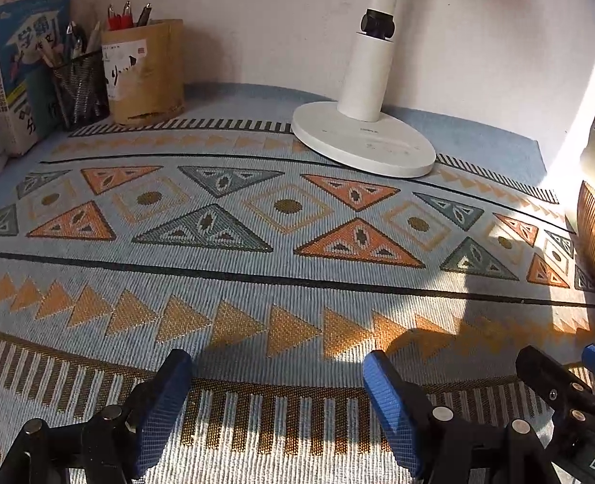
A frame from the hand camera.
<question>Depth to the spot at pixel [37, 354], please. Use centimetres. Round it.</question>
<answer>10</answer>
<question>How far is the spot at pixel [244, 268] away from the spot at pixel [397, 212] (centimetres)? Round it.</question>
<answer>13</answer>
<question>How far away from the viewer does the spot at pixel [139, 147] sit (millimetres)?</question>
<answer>240</answer>
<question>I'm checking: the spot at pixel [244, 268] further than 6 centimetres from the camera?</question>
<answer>Yes</answer>
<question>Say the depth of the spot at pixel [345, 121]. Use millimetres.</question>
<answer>290</answer>
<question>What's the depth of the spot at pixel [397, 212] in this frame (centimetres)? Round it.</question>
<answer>21</answer>
